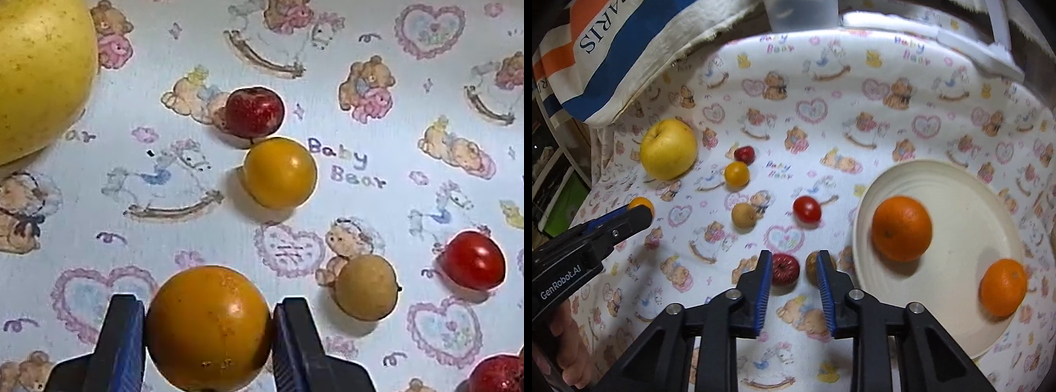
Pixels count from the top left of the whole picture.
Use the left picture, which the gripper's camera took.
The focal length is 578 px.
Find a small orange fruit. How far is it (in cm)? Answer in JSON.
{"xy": [209, 331], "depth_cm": 11.2}
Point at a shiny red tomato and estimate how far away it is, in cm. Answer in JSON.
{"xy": [471, 260], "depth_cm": 21.6}
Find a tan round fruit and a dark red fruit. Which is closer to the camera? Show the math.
Tan round fruit: at (367, 285), depth ≈ 19.4 cm
Dark red fruit: at (255, 112), depth ≈ 24.3 cm
Comparison: 19.4 < 24.3
Answer: tan round fruit
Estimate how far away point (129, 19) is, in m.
0.253
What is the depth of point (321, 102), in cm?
27.7
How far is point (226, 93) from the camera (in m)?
0.268
